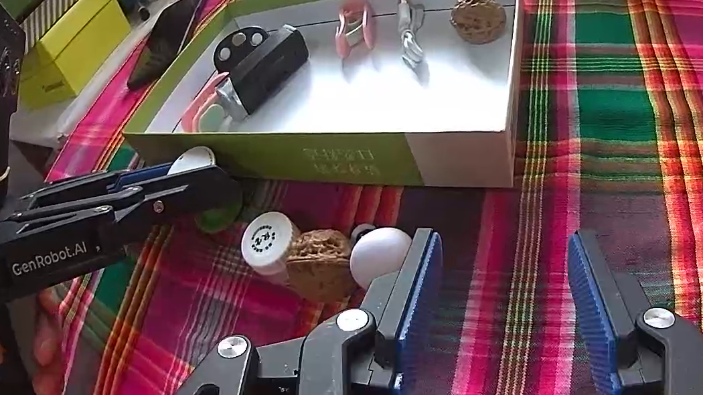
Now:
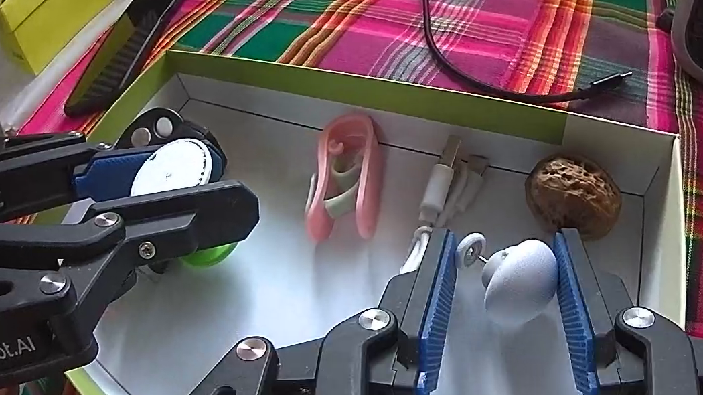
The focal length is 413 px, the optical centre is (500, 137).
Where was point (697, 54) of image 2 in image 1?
out of view
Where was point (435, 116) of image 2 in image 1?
out of view
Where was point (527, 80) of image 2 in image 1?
out of view
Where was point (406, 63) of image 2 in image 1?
out of view
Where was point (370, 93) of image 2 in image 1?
out of view
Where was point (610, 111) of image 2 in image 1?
out of view
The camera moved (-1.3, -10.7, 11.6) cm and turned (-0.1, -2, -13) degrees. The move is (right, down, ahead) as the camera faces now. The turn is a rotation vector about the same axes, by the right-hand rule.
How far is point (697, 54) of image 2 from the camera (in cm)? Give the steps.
In image 1: out of view, so can't triangulate
Depth ≈ 17.9 cm
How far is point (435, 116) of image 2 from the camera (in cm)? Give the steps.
In image 1: out of view, so can't triangulate
Depth ≈ 14.1 cm
